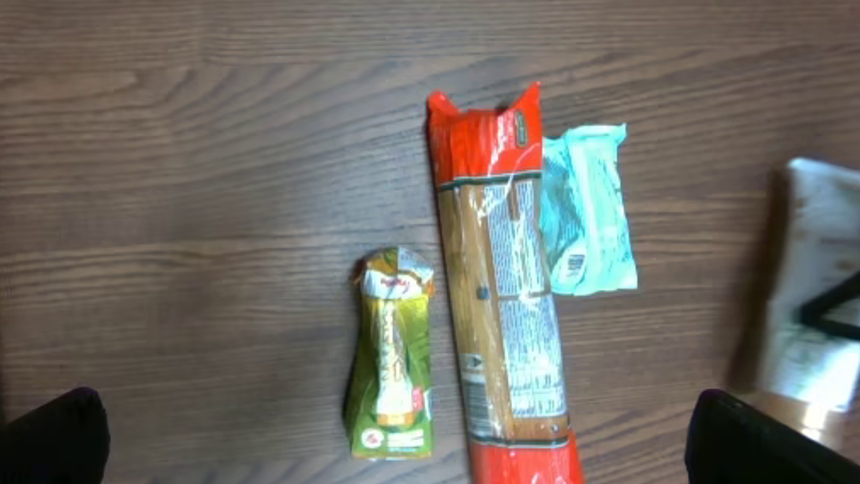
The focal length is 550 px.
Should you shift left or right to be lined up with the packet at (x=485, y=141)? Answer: Should be right.
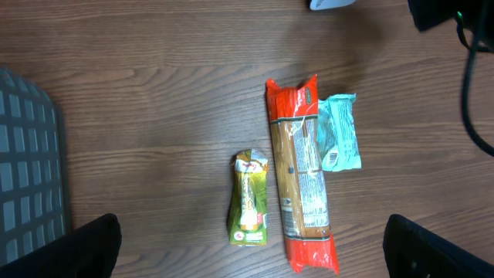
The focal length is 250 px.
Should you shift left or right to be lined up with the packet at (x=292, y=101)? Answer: Should be right.
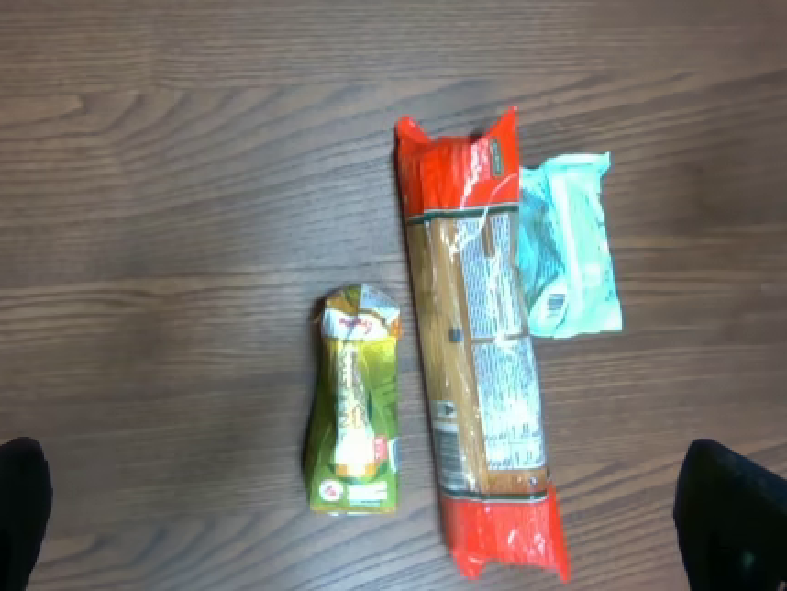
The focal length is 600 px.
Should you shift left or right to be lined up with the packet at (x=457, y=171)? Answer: Should be right.
